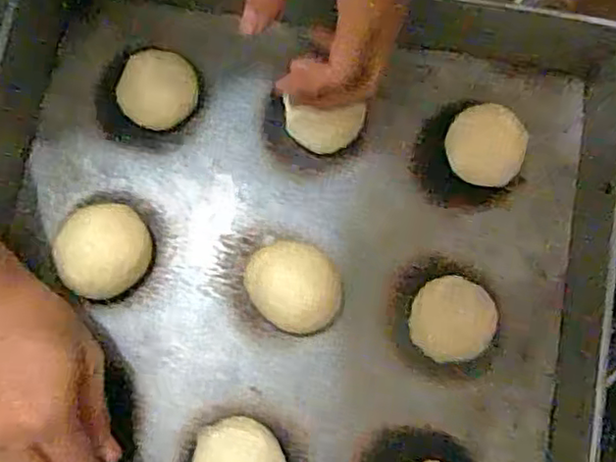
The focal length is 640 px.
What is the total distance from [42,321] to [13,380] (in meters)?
0.034

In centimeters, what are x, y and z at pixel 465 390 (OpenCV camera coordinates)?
(10.5, 10.7, 43.0)

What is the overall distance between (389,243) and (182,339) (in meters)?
0.161

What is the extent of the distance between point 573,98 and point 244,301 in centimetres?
27.8

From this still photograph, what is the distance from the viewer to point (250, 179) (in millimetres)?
467

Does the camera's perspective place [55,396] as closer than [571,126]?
Yes

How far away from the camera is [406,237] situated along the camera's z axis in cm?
46.2

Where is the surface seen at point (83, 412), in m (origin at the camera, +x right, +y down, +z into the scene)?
(-0.128, 0.103, 0.364)

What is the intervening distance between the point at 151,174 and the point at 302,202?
11.1 centimetres

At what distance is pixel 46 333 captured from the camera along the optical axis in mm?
353

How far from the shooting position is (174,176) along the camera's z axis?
1.520ft

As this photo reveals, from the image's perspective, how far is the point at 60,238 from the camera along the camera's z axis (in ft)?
1.421

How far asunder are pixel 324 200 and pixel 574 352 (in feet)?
0.650

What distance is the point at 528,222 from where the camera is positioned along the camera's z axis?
0.460 meters

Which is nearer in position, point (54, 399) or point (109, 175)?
point (54, 399)

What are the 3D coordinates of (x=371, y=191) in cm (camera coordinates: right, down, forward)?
(4.6, -2.9, 46.9)

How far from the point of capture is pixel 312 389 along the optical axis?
0.442 metres

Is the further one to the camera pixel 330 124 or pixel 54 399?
pixel 330 124

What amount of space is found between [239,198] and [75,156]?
0.123 m

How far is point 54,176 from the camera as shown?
0.460 metres

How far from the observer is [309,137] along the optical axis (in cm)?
46.9
